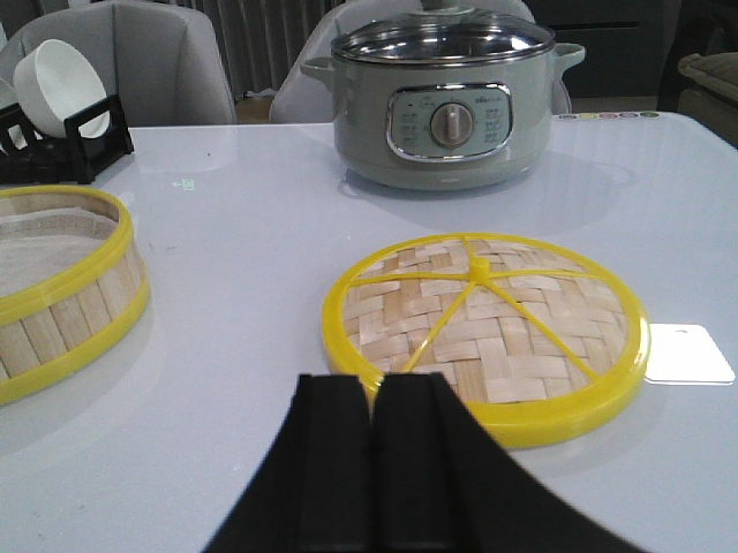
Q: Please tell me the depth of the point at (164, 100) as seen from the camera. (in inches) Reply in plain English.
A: The point at (164, 100) sits 38.1 inches from the camera.
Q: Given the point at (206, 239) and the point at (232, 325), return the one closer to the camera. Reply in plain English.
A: Weighing the point at (206, 239) against the point at (232, 325) for camera distance, the nearer is the point at (232, 325).
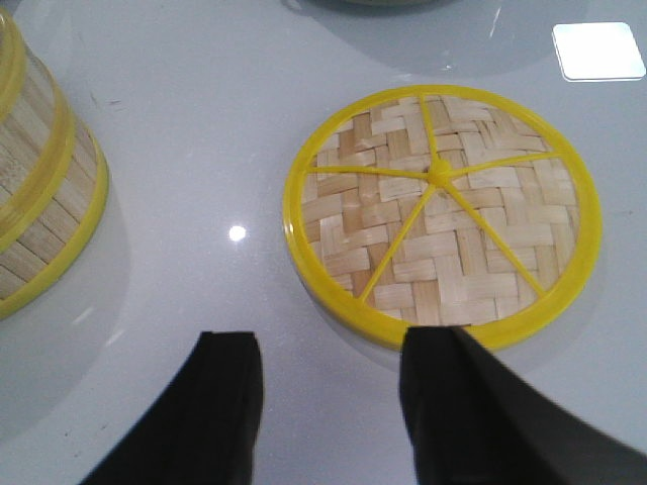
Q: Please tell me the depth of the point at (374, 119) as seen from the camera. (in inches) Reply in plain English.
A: The point at (374, 119) sits 15.3 inches from the camera.
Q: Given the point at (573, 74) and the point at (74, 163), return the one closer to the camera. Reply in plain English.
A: Weighing the point at (573, 74) against the point at (74, 163) for camera distance, the nearer is the point at (74, 163).
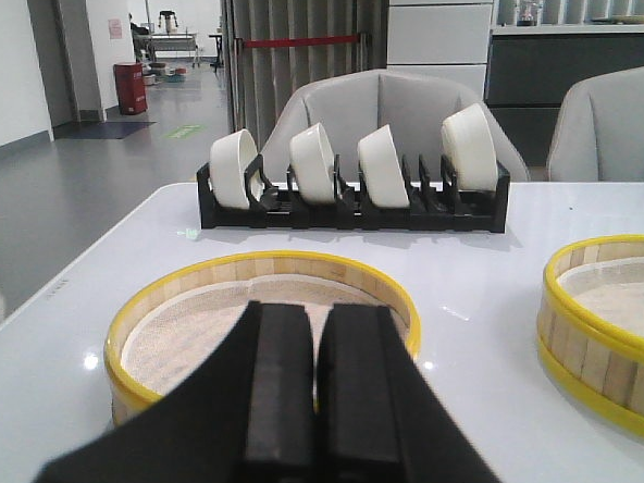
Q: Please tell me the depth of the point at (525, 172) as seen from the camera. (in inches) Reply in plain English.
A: The point at (525, 172) sits 35.7 inches from the camera.
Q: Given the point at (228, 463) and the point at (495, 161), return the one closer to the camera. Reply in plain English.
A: Weighing the point at (228, 463) against the point at (495, 161) for camera distance, the nearer is the point at (228, 463).
